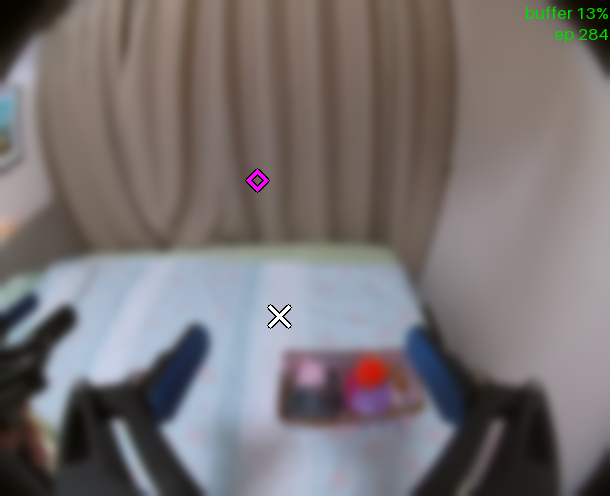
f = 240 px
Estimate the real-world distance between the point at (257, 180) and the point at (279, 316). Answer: Close to 0.544 m.
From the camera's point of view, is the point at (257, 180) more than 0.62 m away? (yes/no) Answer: yes
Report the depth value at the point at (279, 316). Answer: It's roughly 0.712 m from the lens.
